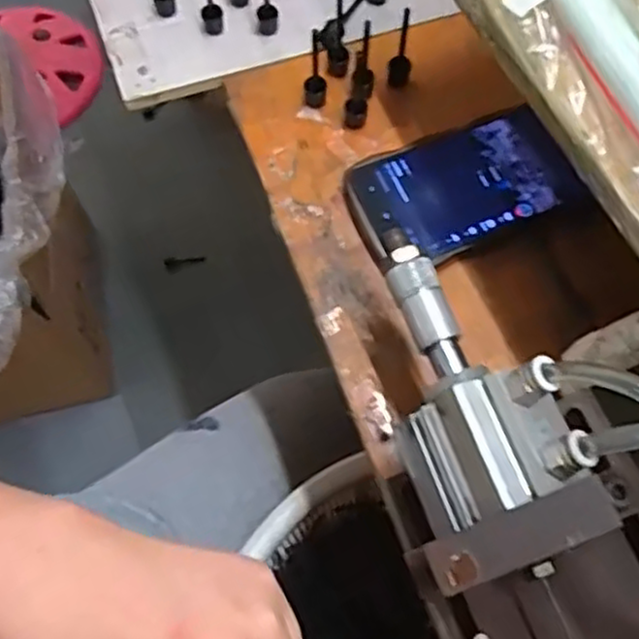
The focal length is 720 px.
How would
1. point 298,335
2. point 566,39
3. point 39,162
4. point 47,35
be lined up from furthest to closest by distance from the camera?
point 47,35, point 298,335, point 39,162, point 566,39

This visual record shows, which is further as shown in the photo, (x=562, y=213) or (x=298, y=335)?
(x=298, y=335)

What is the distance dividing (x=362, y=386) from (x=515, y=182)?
0.155m

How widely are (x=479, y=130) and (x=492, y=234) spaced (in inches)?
2.82

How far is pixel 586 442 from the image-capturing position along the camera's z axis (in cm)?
27.3

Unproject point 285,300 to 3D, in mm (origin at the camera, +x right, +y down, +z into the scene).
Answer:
(-53, -33, 1147)

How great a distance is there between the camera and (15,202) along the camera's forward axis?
722mm

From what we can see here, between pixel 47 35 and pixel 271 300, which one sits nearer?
pixel 271 300

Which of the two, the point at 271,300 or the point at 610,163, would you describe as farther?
the point at 271,300

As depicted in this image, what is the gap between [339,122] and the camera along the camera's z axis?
1.467ft

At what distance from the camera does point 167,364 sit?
1.142 m

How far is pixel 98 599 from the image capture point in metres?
0.249

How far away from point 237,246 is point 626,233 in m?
0.942

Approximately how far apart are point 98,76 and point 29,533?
122.8 cm

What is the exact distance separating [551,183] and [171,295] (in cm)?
85.1

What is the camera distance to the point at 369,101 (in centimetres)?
44.9

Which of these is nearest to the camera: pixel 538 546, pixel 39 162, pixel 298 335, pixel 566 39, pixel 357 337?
pixel 538 546

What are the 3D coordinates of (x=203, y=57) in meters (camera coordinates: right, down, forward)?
(-0.078, -0.176, 0.473)

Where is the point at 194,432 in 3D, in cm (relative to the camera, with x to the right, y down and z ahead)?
(-10.0, 9.0, 59.8)

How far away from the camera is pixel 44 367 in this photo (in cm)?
111.0

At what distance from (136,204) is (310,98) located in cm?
82.2

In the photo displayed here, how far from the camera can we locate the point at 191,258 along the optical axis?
1193 millimetres

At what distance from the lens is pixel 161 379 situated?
113.4 cm
